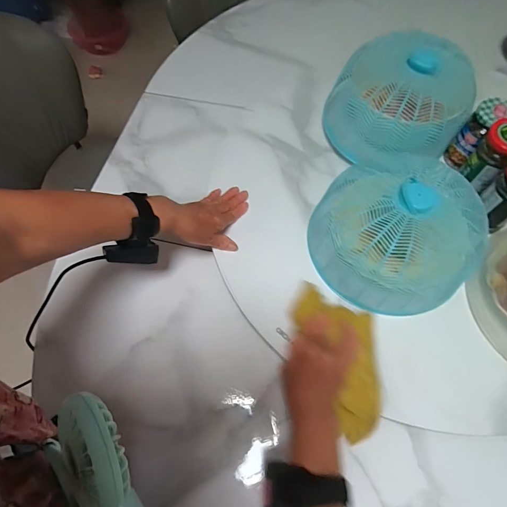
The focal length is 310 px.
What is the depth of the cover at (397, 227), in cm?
44.2
